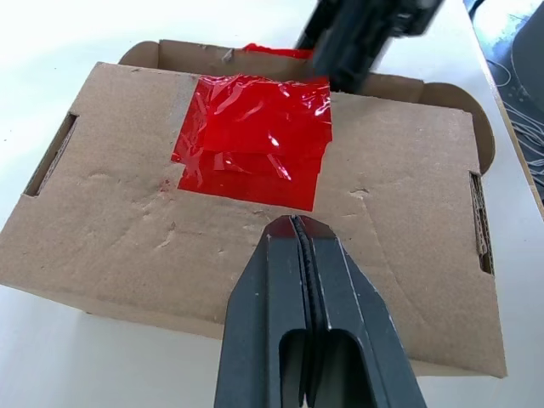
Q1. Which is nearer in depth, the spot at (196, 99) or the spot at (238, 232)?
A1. spot at (238, 232)

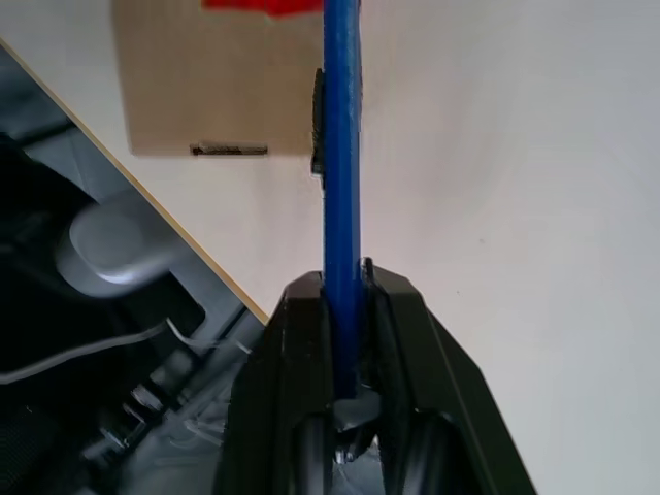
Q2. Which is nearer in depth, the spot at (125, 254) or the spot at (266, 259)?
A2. spot at (266, 259)

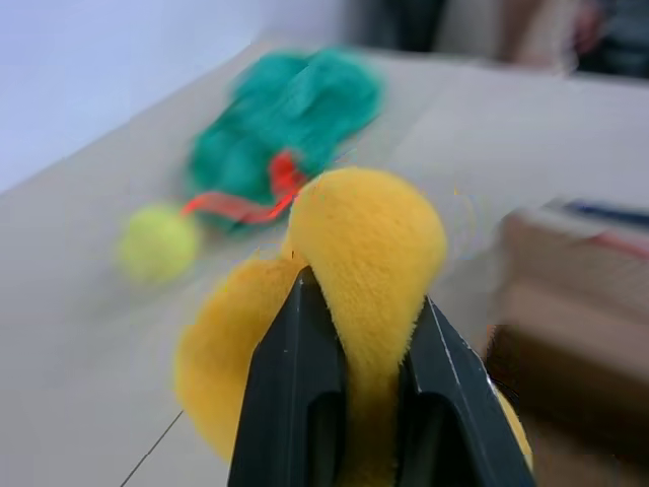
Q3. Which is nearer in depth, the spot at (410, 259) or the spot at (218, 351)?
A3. spot at (410, 259)

